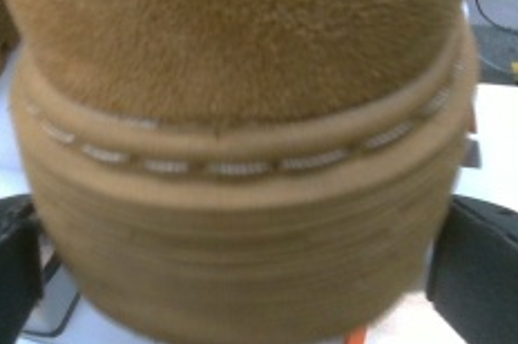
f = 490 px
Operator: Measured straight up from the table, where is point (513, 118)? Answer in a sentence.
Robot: Its height is 0.0 cm.
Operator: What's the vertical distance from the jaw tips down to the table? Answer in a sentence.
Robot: I'd estimate 17.7 cm.
